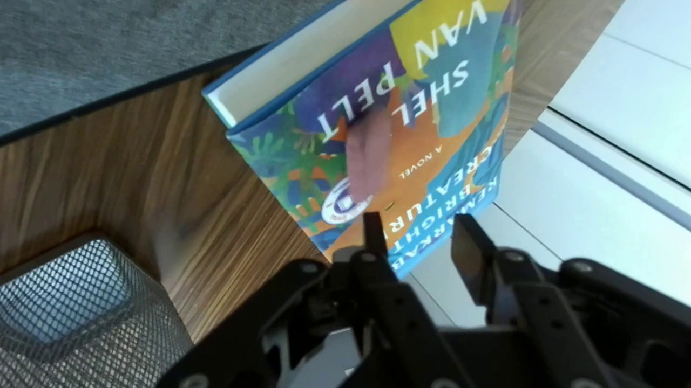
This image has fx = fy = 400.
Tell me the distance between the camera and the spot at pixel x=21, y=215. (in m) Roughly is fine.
0.16
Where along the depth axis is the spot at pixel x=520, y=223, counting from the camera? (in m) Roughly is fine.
1.56
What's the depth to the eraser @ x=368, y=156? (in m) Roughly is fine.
0.20
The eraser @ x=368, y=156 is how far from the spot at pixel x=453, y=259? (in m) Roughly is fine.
0.06
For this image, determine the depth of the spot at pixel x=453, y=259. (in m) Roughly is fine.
0.17
